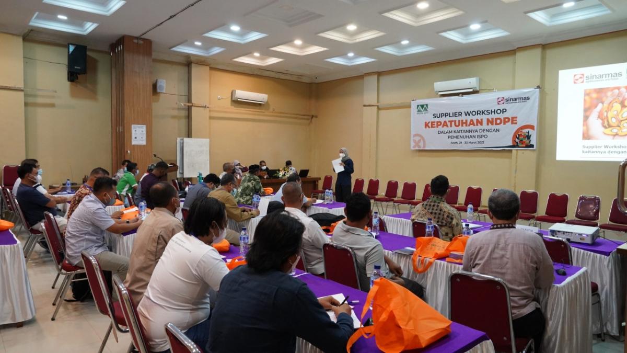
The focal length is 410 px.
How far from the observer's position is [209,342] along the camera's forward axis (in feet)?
5.14

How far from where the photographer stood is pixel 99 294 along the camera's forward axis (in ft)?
8.24

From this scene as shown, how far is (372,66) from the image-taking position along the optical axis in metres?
10.7

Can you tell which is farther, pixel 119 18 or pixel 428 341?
pixel 119 18

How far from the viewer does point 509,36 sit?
26.1 feet

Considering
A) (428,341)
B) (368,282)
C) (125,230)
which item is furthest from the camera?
(125,230)

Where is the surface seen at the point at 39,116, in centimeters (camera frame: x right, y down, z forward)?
(-565, -124, 839)

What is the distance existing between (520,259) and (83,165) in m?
9.11

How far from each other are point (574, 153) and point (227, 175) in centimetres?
652

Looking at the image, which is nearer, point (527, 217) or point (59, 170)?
point (527, 217)

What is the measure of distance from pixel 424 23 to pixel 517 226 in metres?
4.37

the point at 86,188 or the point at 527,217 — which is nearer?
the point at 86,188

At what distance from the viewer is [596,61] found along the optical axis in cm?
733

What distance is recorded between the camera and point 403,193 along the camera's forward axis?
8781mm

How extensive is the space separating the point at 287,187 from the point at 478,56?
7144mm

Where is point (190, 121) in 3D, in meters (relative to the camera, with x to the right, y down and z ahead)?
(-3.09, -1.38, 10.19)

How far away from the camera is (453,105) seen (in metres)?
9.30

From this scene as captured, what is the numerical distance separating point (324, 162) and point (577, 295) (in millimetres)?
10110

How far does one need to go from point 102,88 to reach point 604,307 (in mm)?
9633

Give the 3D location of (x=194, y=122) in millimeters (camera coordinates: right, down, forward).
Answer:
(-2986, -1359, 10156)

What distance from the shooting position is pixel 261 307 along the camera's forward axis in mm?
1463

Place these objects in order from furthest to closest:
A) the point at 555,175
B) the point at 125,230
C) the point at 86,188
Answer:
1. the point at 555,175
2. the point at 86,188
3. the point at 125,230

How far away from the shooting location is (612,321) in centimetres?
338
